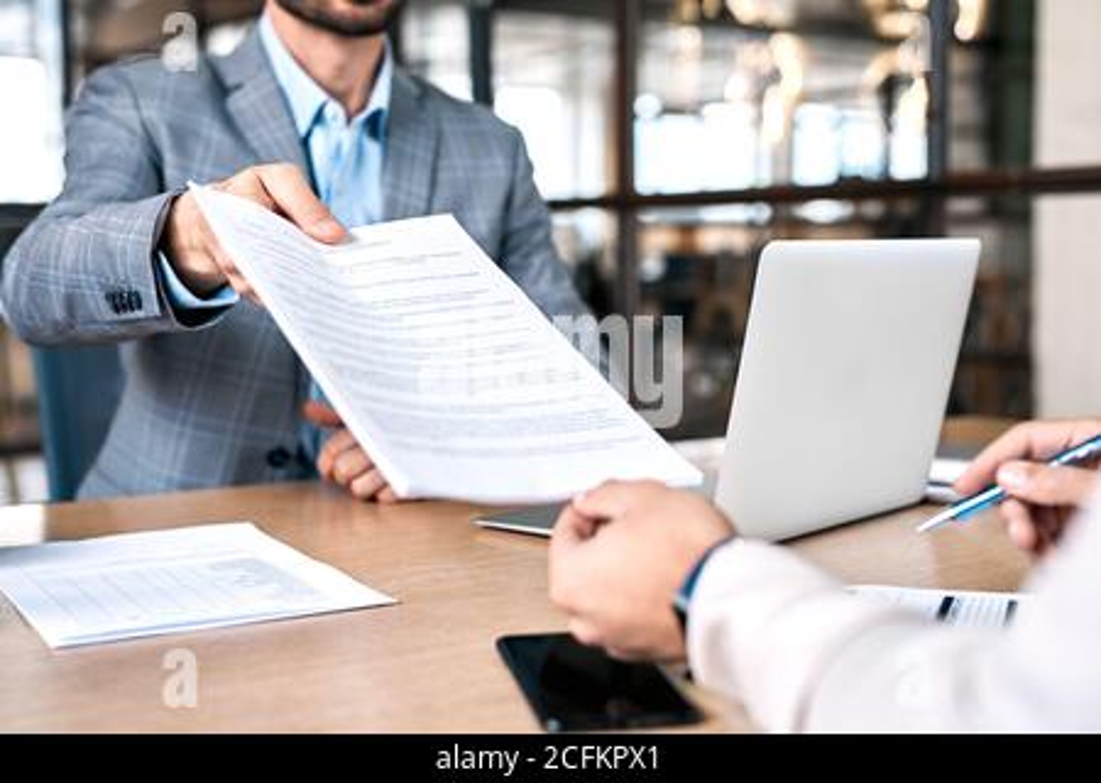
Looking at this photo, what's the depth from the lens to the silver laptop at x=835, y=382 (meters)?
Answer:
Looks like 1.27 m.
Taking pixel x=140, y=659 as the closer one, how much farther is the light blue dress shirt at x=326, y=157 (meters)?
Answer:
The light blue dress shirt at x=326, y=157 is farther by 0.81 m.
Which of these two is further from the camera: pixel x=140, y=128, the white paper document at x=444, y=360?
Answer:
Pixel x=140, y=128 sits farther back.
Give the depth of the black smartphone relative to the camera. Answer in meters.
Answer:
Its depth is about 1.01 m.
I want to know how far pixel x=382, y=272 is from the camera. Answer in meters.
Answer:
Its depth is about 1.14 m.
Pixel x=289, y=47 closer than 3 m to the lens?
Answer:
yes
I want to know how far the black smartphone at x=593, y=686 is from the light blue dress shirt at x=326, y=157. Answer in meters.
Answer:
They're about 0.97 m apart.
